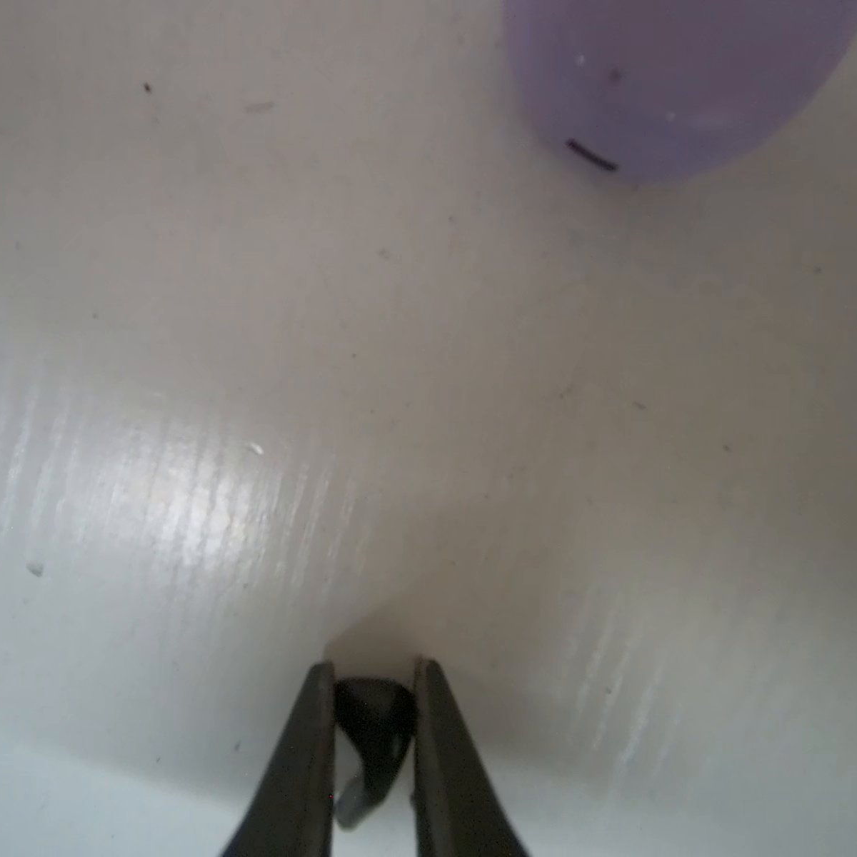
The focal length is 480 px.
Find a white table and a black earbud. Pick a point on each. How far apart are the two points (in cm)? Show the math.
White table: pixel (115, 370), depth ~ 8.5 cm
Black earbud: pixel (371, 716), depth ~ 9.2 cm
Gap in the image plane ~ 7.6 cm
Depth gap = 9.2 - 8.5 = 0.7 cm
Total distance = sqrt(gap in the image plane**2 + depth gap**2) = sqrt(7.6**2 + 0.7**2) = 7.6 cm
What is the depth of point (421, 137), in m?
0.080
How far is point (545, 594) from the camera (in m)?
0.093
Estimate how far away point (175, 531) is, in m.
0.090
